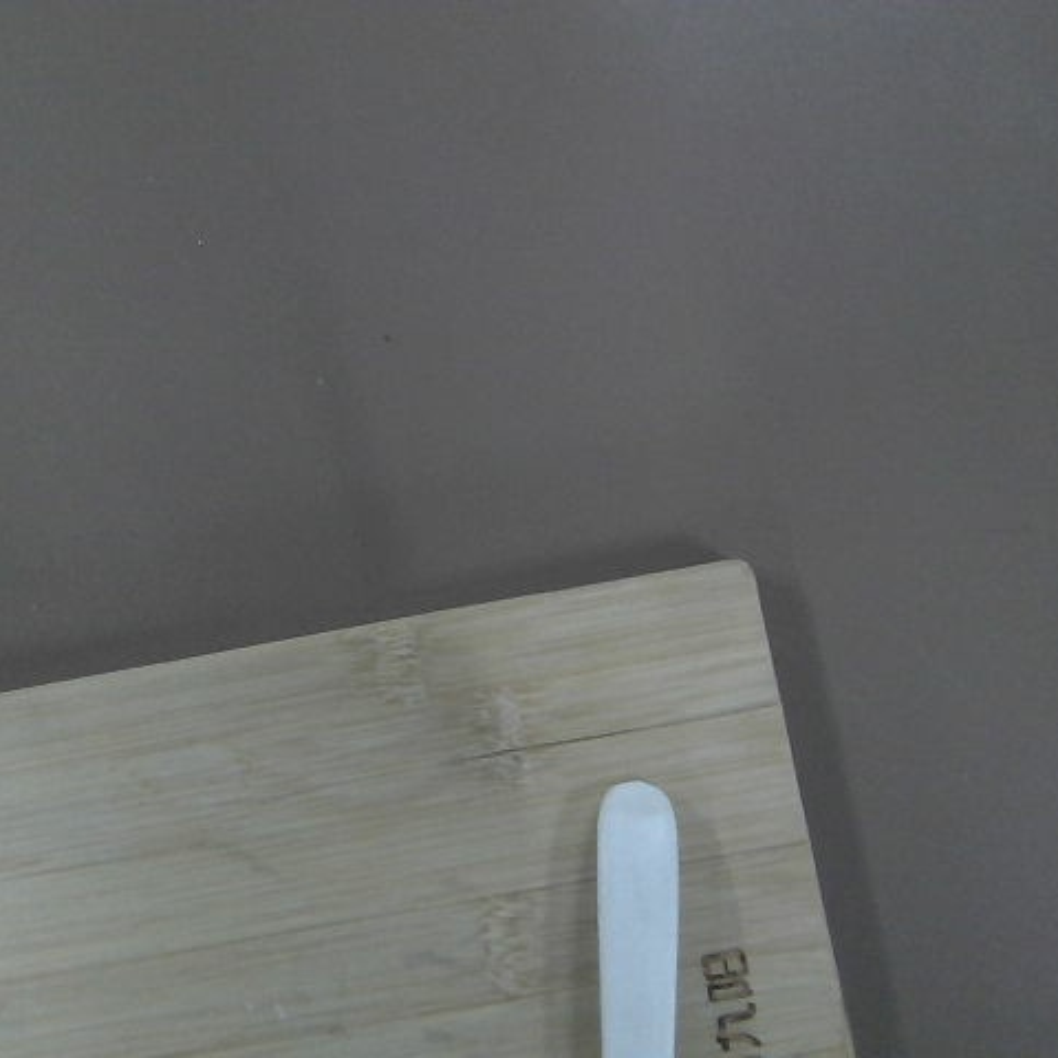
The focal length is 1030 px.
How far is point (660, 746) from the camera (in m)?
0.232
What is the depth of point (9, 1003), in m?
0.232
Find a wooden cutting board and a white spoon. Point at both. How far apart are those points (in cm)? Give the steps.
Wooden cutting board: at (314, 847), depth ≈ 23.3 cm
White spoon: at (638, 836), depth ≈ 22.0 cm
Difference across the image ≈ 7.2 cm
Depth difference = 23.3 - 22.0 = 1.3 cm
Distance = √(difference across the image² + depth difference²) = √(7.2² + 1.3²) = 7.3 cm
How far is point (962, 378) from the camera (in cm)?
25.2
